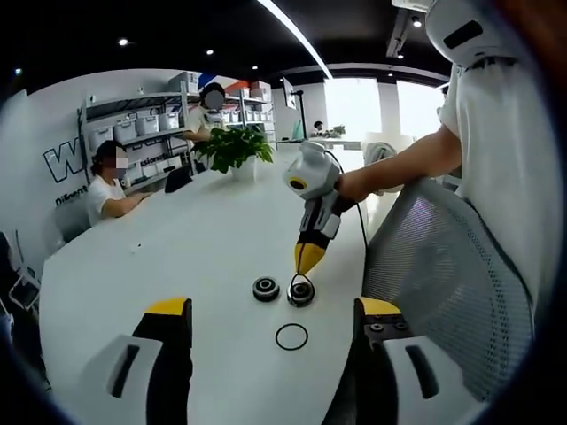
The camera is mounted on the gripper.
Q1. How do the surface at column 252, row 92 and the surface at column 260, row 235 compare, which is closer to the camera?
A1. I'd say the surface at column 260, row 235.

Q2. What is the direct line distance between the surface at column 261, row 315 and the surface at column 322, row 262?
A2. Estimated: 16 centimetres.

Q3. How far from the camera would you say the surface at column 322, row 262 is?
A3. It's roughly 36 centimetres from the lens.

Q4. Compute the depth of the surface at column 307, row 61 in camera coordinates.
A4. It's 366 centimetres away.

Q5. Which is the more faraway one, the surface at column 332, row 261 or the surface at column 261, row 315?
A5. It's the surface at column 332, row 261.

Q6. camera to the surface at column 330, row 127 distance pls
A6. 513 centimetres from the camera.

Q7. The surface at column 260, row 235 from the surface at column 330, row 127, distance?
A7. Best guess: 564 centimetres.

